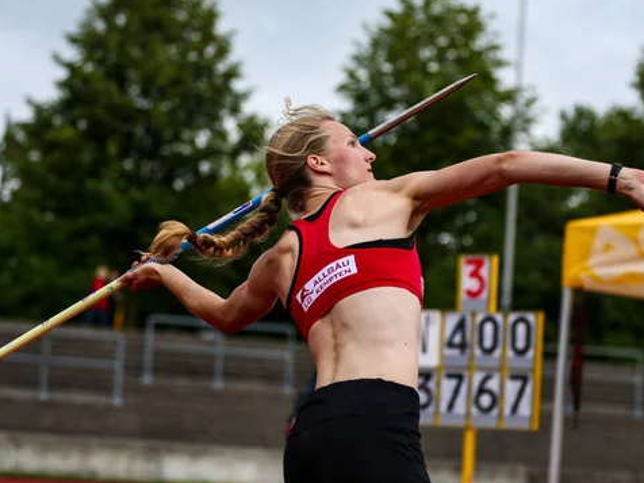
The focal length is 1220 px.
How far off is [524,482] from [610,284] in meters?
6.14

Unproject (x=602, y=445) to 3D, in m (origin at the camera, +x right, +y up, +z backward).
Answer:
(4.42, -3.22, -19.17)

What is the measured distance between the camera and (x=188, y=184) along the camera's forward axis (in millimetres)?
38016

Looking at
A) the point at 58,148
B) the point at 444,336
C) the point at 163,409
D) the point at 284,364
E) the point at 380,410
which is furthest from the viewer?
the point at 58,148

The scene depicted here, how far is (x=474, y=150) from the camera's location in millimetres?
35738

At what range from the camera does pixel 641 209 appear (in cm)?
328

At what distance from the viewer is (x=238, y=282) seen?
3677 cm

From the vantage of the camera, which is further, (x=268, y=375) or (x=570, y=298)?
(x=268, y=375)

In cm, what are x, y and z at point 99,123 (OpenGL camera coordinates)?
(-671, 355, -3682)

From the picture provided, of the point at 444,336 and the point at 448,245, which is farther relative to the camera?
the point at 448,245

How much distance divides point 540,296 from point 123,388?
21.0 m

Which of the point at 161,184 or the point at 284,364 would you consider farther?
the point at 161,184

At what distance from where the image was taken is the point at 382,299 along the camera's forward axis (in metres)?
3.33

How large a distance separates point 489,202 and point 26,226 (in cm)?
1433

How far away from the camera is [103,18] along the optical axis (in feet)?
125

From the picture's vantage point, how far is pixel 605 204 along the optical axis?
36.2m

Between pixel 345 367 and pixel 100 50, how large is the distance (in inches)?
1386

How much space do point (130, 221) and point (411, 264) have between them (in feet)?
108

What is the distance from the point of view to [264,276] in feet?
12.2

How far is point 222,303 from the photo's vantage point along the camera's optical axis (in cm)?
405

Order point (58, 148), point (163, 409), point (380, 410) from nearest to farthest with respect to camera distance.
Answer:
1. point (380, 410)
2. point (163, 409)
3. point (58, 148)

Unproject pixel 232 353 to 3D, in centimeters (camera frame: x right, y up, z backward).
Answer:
(-168, -210, -2279)

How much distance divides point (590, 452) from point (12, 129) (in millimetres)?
32367
